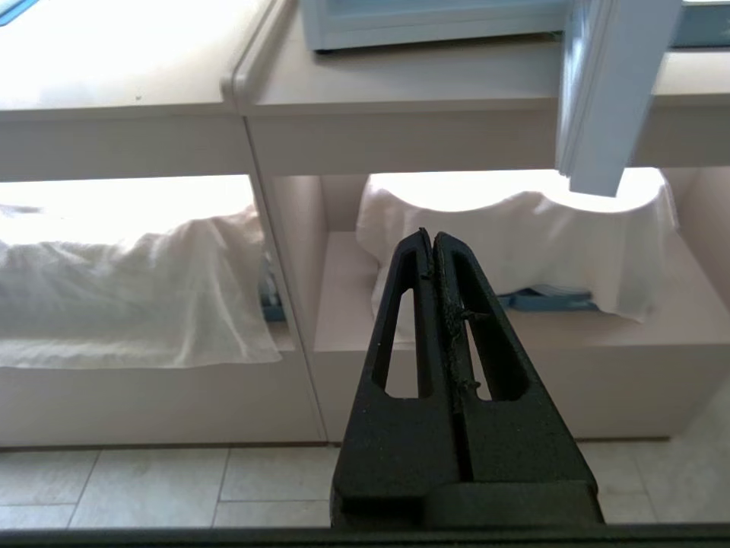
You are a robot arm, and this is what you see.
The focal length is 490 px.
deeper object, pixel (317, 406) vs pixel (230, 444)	pixel (230, 444)
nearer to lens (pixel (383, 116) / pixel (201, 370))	pixel (383, 116)
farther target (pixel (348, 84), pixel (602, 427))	pixel (602, 427)
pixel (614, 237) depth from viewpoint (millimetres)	798
